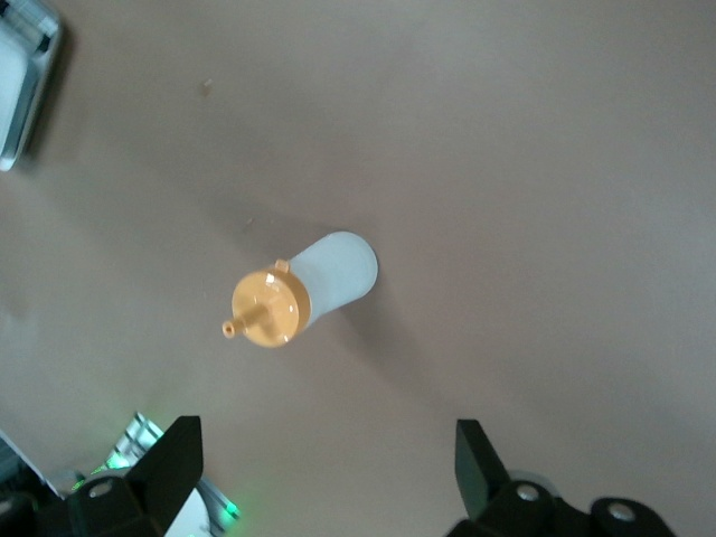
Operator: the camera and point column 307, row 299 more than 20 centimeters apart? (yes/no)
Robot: Yes
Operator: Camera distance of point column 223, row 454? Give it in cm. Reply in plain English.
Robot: Point column 223, row 454 has a depth from the camera of 55.9 centimeters.
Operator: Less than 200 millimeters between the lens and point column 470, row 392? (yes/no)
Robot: No
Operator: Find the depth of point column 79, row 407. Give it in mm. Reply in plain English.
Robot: In this image, the depth of point column 79, row 407 is roughly 632 millimeters.
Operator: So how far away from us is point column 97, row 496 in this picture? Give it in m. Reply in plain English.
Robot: From where the picture was taken, point column 97, row 496 is about 0.102 meters away.
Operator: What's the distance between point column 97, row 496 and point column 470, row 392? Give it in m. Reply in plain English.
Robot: A string stretched from point column 97, row 496 to point column 470, row 392 would measure 0.377 meters.
